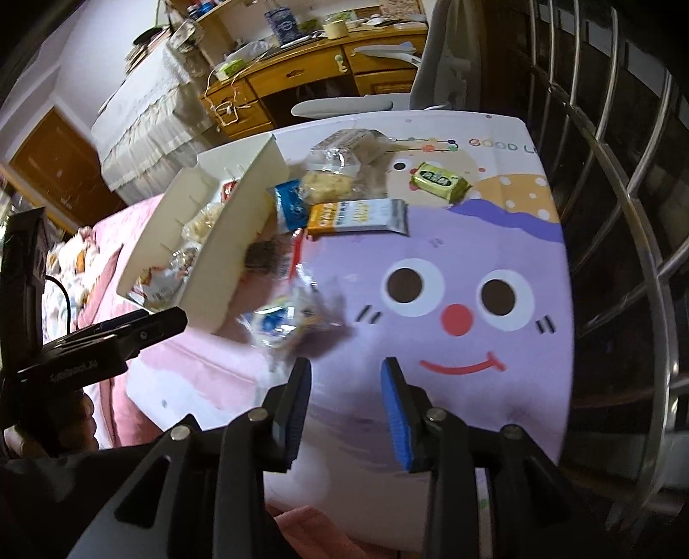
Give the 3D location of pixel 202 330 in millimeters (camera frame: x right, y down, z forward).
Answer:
(-187, 45, 306)

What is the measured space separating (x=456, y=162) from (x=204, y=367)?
0.456 m

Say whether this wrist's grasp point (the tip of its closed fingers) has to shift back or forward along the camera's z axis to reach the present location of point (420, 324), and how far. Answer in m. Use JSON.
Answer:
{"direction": "forward", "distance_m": 0.123}

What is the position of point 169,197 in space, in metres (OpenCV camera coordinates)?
(-0.349, -0.197, 0.410)

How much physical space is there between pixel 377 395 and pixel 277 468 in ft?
0.616

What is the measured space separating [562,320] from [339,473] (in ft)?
0.898

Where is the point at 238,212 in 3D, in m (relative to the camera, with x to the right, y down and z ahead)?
(-0.141, -0.111, 0.315)

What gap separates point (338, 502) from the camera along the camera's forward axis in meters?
0.203

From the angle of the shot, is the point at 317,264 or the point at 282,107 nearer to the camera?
the point at 317,264

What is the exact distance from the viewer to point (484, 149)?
0.317 metres

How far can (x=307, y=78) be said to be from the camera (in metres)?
0.855

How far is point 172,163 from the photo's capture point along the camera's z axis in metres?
1.309

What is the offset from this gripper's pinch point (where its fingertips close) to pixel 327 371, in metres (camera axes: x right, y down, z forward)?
(-0.020, 0.041, 0.133)

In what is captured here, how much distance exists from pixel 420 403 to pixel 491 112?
3.118 ft

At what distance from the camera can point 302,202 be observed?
340mm

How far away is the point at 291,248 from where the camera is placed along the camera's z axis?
0.341 metres

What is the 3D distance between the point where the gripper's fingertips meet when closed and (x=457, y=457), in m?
0.081

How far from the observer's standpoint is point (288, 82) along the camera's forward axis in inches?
34.82

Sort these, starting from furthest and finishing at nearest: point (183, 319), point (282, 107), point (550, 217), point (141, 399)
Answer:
point (282, 107), point (141, 399), point (550, 217), point (183, 319)

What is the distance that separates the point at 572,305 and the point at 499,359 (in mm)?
109

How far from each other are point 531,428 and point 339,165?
38.0cm

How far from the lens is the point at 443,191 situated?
0.949 ft

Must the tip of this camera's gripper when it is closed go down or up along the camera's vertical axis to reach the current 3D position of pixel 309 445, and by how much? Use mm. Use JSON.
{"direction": "down", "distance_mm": 115}

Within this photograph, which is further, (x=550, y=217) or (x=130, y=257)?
(x=130, y=257)

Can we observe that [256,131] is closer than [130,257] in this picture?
No

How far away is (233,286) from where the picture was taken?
332 millimetres

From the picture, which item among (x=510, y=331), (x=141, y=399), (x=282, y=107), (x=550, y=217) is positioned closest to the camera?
(x=510, y=331)
